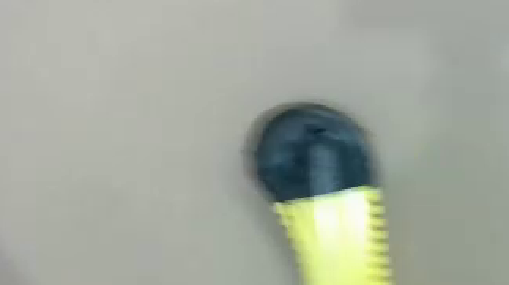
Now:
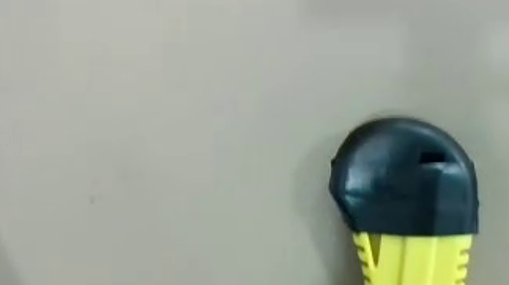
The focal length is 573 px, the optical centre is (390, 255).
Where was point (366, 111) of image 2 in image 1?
[276, 108]
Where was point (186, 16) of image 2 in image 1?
[129, 68]
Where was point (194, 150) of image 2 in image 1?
[153, 169]
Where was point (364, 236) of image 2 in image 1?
[287, 206]
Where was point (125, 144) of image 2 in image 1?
[102, 176]
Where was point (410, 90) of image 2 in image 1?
[307, 83]
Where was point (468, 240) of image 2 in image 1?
[373, 192]
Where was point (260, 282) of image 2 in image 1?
[223, 264]
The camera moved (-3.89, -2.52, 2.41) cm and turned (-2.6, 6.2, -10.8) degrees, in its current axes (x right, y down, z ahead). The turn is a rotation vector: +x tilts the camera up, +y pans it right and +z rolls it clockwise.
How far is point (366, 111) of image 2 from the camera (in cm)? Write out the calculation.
Match in image 1: (276, 108)
Lens distortion: too large to triangulate
Depth by eye ≈ 14.7 cm
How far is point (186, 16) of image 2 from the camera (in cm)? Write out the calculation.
Match in image 1: (129, 68)
Lens distortion: too large to triangulate
Depth by eye ≈ 13.9 cm
